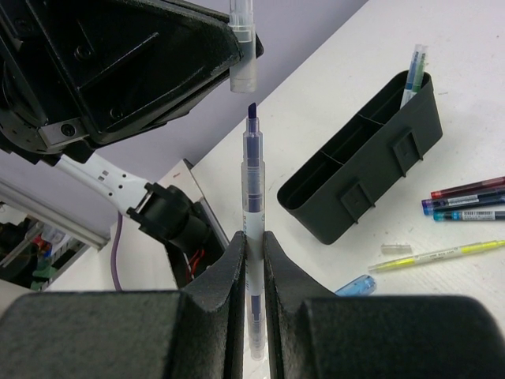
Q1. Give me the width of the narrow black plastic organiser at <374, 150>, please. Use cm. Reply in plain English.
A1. In reality, the narrow black plastic organiser at <374, 150> is 10.5 cm wide.

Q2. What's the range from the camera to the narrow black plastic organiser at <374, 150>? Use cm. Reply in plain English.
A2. The distance from the camera to the narrow black plastic organiser at <374, 150> is 37.5 cm.

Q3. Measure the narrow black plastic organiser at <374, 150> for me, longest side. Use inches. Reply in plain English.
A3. Physically, the narrow black plastic organiser at <374, 150> is about 8.9 in in length.

